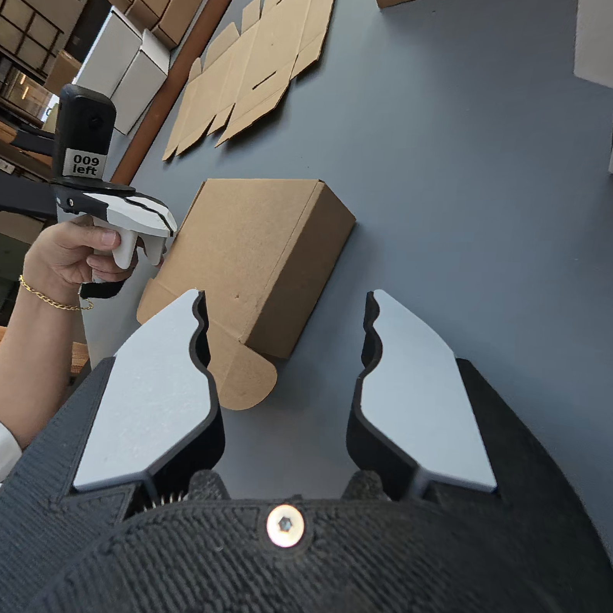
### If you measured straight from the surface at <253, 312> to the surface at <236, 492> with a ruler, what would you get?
4.6 inches.

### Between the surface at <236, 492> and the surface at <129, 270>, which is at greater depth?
The surface at <129, 270>.

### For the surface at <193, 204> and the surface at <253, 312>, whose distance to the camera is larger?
The surface at <193, 204>.

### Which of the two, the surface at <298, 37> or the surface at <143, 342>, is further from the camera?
The surface at <298, 37>.

